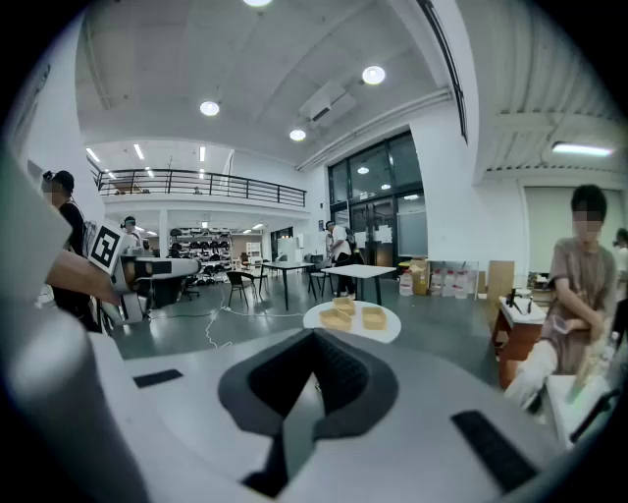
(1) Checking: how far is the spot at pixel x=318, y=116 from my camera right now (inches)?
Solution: 124.6 inches
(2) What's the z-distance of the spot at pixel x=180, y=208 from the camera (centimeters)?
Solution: 330.9 centimeters
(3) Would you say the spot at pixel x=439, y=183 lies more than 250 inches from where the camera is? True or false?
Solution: false
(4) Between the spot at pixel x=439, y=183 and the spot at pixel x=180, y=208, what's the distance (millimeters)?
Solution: 6904 millimeters
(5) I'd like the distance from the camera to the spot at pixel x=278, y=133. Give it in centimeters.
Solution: 471.4 centimeters
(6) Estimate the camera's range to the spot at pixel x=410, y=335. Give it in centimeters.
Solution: 147.0 centimeters
